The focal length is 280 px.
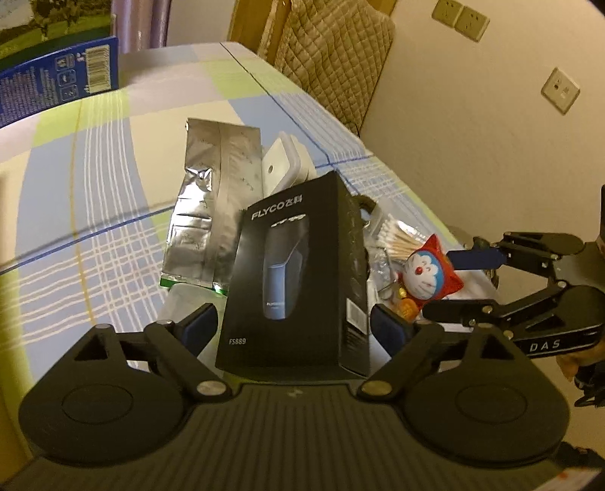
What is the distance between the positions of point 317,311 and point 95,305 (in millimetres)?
164

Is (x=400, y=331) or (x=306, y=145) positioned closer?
(x=400, y=331)

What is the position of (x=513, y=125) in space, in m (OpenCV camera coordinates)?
(0.551, -0.286, 0.511)

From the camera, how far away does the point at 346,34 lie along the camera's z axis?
59.9cm

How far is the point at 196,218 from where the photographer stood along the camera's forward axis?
19.5cm

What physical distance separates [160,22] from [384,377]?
1479 mm

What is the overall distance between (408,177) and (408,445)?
0.91 meters

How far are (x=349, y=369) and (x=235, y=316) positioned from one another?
0.241 ft

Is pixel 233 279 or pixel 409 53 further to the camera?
pixel 409 53

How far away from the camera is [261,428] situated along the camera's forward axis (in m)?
0.05

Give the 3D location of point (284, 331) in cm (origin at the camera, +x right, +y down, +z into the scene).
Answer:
(-0.5, 4.7, 13.5)

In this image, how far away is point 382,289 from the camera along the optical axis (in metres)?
0.22

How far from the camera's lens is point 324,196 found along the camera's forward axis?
0.17 meters

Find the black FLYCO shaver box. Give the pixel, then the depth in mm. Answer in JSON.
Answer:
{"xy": [298, 280], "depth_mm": 148}

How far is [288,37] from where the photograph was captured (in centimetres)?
53.4

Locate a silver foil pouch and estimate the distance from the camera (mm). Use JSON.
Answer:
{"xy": [212, 204], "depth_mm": 202}

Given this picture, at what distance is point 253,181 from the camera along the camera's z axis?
0.785 feet

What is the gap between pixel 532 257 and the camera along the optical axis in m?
0.17

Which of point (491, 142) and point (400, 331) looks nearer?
point (400, 331)
